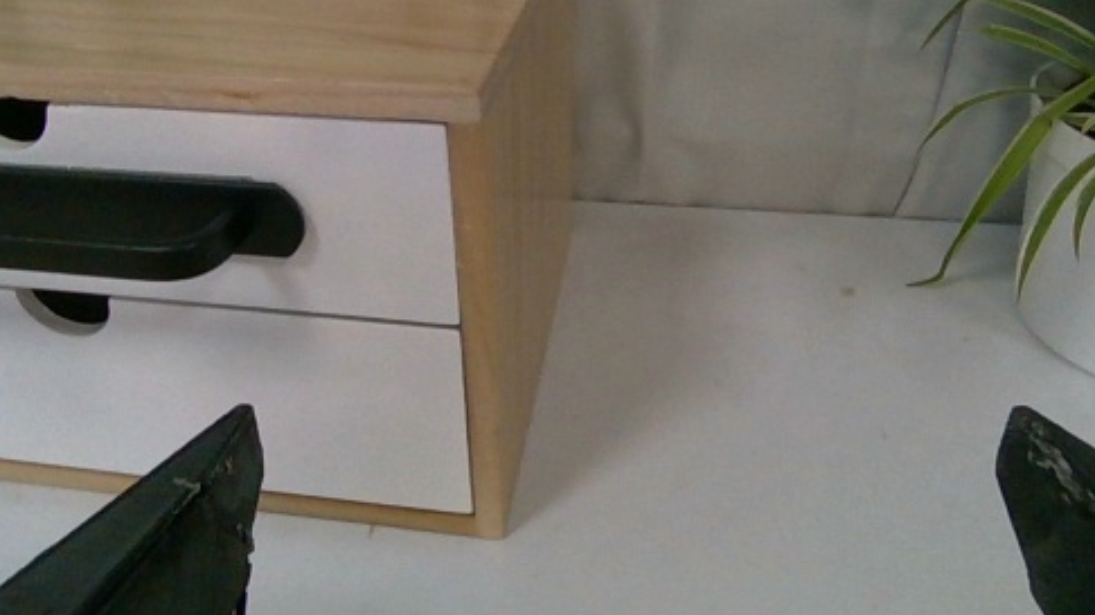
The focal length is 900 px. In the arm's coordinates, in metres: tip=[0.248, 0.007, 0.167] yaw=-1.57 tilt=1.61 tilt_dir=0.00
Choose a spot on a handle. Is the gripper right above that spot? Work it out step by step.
Handle: at (46, 224)
Going straight down, the gripper lands: below the picture
Offset right in the picture ≈ -0.175 m
Offset up in the picture ≈ 0.188 m
Picture right, in the arm's axes = (cos(yaw), sin(yaw)) = (cos(-1.57), sin(-1.57)) = (0.001, -1.000)
Picture up, in the arm's axes = (-sin(yaw), cos(yaw)) = (1.000, 0.001)
Move = offset right * picture right + offset up * picture up = -0.175 * (0.001, -1.000) + 0.188 * (1.000, 0.001) = (0.188, 0.175) m
Target = tip + move = (0.248, 0.007) + (0.188, 0.175) = (0.436, 0.182) m
Distance to move = sqrt(0.188^2 + 0.175^2) = 0.257 m
Lined up (within 0.02 m)? 0.257 >= 0.02, so no
